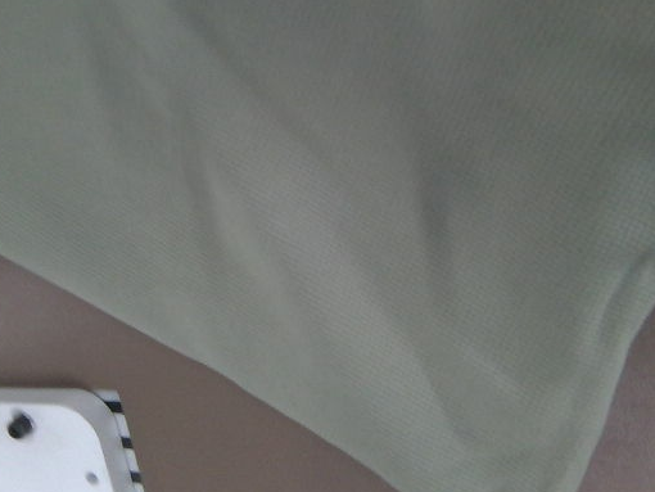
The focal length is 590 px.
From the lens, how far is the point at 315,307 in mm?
232

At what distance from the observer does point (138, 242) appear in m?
0.25

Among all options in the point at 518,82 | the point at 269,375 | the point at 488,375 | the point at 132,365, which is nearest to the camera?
the point at 518,82

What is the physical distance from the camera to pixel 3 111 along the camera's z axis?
0.804 ft

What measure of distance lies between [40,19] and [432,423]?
0.729 feet

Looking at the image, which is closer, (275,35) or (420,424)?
(275,35)

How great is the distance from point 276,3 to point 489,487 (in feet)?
0.67

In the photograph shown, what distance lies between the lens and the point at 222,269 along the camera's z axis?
24.1 centimetres

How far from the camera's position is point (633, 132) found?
196mm

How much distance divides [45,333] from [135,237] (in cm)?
8.3

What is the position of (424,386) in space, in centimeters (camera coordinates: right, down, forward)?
(3.8, 5.4, 23.3)

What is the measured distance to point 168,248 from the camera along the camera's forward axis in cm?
24.5

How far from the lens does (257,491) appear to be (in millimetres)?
286

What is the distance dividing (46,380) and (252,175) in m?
0.16

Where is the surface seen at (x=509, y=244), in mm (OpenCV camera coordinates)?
(64, -1, 211)

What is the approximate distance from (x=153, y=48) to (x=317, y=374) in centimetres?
14.3

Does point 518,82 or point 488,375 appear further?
point 488,375

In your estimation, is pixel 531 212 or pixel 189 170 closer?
pixel 531 212

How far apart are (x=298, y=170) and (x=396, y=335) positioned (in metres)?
0.07

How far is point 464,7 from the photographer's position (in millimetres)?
195

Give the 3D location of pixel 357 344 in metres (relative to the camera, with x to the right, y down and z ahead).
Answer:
(0.012, 0.038, 0.233)

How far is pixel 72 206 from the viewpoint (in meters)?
0.25

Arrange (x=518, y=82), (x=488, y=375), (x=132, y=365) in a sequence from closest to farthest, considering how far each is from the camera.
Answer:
(x=518, y=82) → (x=488, y=375) → (x=132, y=365)
